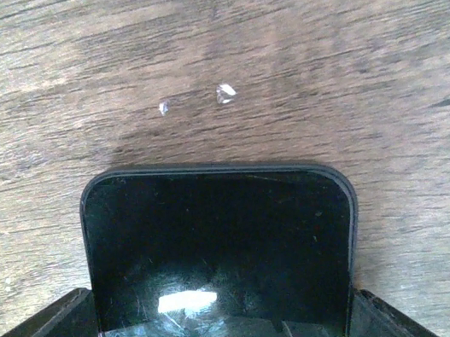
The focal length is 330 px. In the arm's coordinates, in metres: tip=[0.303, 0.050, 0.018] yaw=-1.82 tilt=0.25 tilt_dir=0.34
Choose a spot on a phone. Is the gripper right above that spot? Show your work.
Phone: pixel (220, 265)
Spot straight below the gripper: (221, 309)
Gap right in the picture ≈ 0.000 m
Gap up in the picture ≈ 0.016 m
Picture right, in the arm's axes = (cos(yaw), sin(yaw)) = (cos(-1.82), sin(-1.82)) = (-0.247, -0.969)
Picture up, in the arm's axes = (-sin(yaw), cos(yaw)) = (0.969, -0.247)
Move = gap right × picture right + gap up × picture up = 0.000 × (-0.247, -0.969) + 0.016 × (0.969, -0.247) = (0.016, -0.004) m
Goal = tip + move = (0.303, 0.050) + (0.016, -0.004) = (0.319, 0.046) m
Distance to move = √(0.016² + (-0.004)²) = 0.016 m
Lined up (within 0.02 m)? 0.016 < 0.02, so yes
